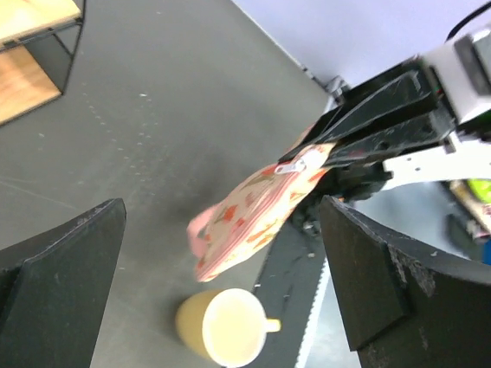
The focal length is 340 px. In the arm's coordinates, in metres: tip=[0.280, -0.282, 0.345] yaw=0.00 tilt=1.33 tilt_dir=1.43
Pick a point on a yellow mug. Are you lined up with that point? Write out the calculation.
Yellow mug: at (224, 326)
Spot straight below the gripper: (87, 272)
Offset right in the image ≈ 0.171 m
Offset up in the image ≈ -0.060 m
Image right, in the arm's axes = (cos(yaw), sin(yaw)) = (cos(0.00), sin(0.00)) = (1.000, 0.000)
Image up, in the arm's axes = (-sin(yaw), cos(yaw)) = (0.000, 1.000)
Move = offset right · image right + offset up · image up = 0.171 · (1.000, 0.000) + (-0.060) · (0.000, 1.000) = (0.171, -0.060) m
Goal = tip + move = (0.280, -0.282) + (0.171, -0.060) = (0.451, -0.342) m
Distance to move = √(0.171² + (-0.060)²) = 0.181 m
Lined up (within 0.02 m)? 0.181 ≥ 0.02, so no
